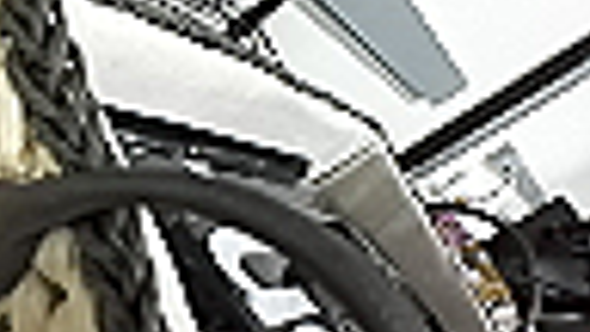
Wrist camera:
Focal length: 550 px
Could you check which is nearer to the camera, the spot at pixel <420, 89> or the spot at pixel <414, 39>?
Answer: The spot at pixel <414, 39> is nearer.
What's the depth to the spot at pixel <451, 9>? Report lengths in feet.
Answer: I'd say 3.8 feet.
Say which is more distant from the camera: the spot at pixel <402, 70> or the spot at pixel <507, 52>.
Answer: I'd go with the spot at pixel <507, 52>.
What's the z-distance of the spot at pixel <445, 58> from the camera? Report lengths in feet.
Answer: I'd say 4.4 feet.
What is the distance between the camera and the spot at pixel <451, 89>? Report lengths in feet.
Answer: The camera is 4.9 feet from the spot at pixel <451, 89>.
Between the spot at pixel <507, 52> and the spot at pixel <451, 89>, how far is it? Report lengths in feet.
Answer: Just about 0.6 feet.
